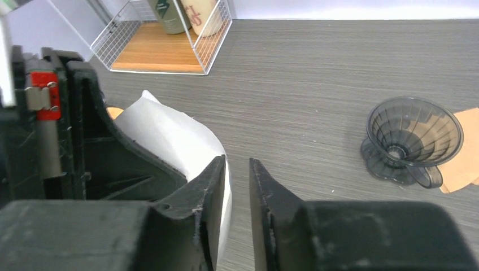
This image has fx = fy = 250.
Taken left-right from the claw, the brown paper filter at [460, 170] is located twelve inches right.
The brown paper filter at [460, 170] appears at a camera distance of thirteen inches.
